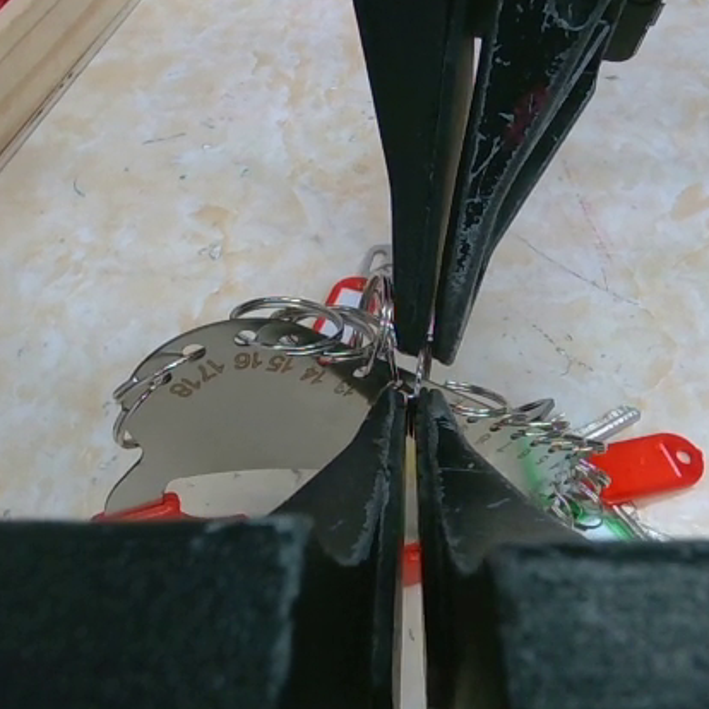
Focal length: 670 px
the red-tagged key @ [658, 464] left-right relation to gripper:
right
